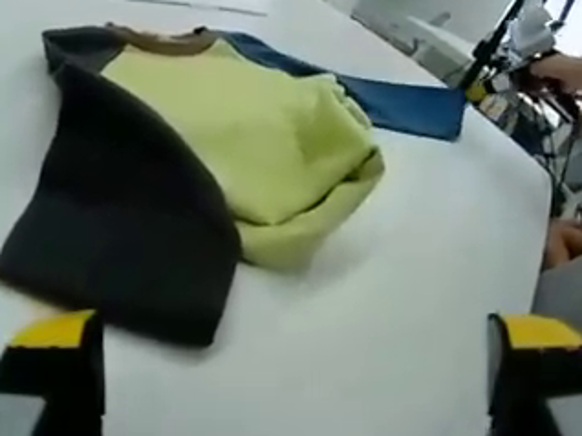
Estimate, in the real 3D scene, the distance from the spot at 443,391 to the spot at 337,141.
Straight-line distance, the spot at 443,391 to the spot at 337,141: 17.6 cm.
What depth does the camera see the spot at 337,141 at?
From the lens, the spot at 337,141 is about 25.2 cm away.
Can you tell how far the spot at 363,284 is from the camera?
The z-distance from the camera to the spot at 363,284 is 24.7 cm.
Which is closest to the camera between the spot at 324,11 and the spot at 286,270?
Between the spot at 324,11 and the spot at 286,270, the lens is nearest to the spot at 286,270.
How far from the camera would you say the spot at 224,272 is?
Judging by eye, the spot at 224,272 is 19.2 cm from the camera.
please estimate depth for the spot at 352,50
From the lens, the spot at 352,50 is about 68.1 cm away.
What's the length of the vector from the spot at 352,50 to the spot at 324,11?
The segment joining the spot at 352,50 and the spot at 324,11 has a length of 27.2 cm.
